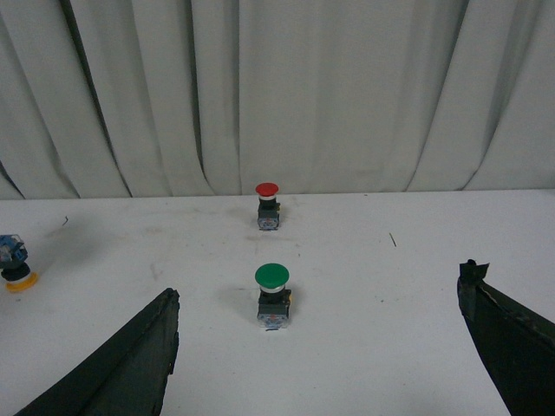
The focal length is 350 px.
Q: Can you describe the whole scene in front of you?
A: Three push-button switches are on a white tabletop in front of a pale grey curtain. One with a red top and one with a green top stand upright near the middle, while one with a yellow-orange top lies on its side at the left edge. My two dark gripper fingers reach in from the lower corners.
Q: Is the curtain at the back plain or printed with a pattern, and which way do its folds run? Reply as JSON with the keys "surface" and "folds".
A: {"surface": "plain", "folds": "mostly vertical"}
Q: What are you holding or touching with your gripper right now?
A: Nothing, the gripper is empty.
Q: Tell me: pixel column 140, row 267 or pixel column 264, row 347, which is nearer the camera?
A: pixel column 264, row 347
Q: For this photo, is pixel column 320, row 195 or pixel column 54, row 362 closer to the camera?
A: pixel column 54, row 362
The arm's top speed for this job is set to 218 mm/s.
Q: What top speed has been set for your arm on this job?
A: The arm's top speed is set to 218 mm/s.
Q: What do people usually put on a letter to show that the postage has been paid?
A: A postage stamp
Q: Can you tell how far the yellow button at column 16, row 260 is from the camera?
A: 46.4 cm
